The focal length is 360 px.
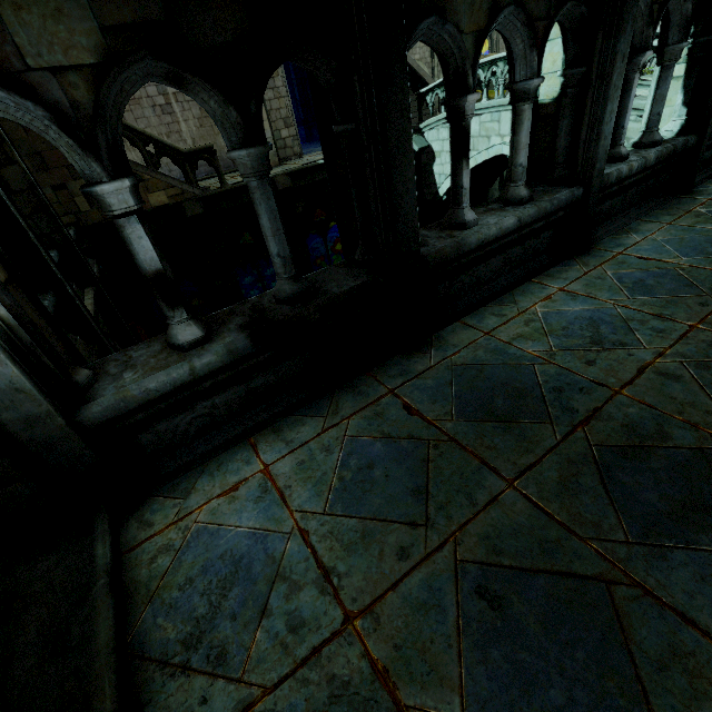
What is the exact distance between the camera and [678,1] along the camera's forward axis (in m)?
4.60

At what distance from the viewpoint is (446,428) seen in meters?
3.02

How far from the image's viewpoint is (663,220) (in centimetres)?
563

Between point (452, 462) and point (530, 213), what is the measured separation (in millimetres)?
3234

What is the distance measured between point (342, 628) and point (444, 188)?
54.4 feet

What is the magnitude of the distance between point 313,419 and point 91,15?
303 cm

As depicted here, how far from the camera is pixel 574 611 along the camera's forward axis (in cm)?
188

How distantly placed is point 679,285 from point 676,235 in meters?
1.65

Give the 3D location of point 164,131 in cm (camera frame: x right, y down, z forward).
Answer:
(-798, -932, 1480)

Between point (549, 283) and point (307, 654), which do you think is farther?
point (549, 283)

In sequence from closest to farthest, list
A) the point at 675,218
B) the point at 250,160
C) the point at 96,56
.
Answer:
the point at 96,56
the point at 250,160
the point at 675,218

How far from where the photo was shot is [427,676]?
1.77 metres

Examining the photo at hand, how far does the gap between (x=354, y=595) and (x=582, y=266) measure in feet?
16.2

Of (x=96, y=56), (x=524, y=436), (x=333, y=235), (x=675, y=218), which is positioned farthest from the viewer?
(x=333, y=235)

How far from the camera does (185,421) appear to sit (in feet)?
10.1

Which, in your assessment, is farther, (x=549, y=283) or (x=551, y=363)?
(x=549, y=283)

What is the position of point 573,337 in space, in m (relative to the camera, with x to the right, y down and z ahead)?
(2.26, -0.19, 3.70)

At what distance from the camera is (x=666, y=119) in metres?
6.08

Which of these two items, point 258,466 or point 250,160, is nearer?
point 250,160

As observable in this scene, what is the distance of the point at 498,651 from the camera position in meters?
1.80

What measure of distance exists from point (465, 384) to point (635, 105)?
10.5m

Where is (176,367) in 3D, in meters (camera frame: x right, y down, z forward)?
(-1.38, 0.09, 2.73)

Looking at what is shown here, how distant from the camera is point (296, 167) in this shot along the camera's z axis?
13.1 meters
